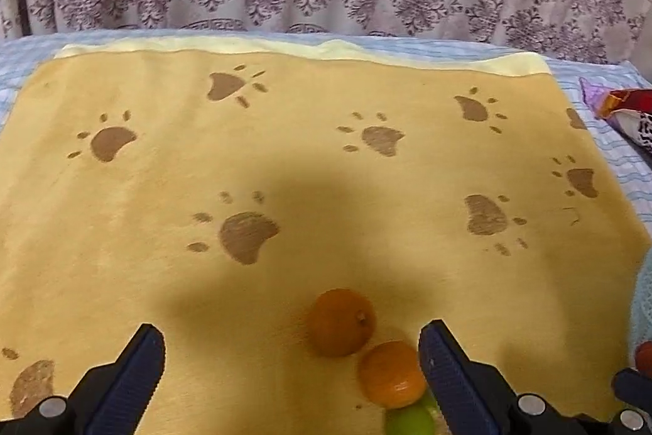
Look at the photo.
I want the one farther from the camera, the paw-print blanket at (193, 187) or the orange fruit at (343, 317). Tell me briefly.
The paw-print blanket, I'd say.
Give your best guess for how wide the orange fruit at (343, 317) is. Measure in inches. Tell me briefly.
That'd be about 1.5 inches.
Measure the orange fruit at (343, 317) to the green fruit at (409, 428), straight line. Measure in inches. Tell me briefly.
approx 2.8 inches
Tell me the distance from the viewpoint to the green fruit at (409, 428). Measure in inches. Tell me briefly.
Around 6.8 inches.
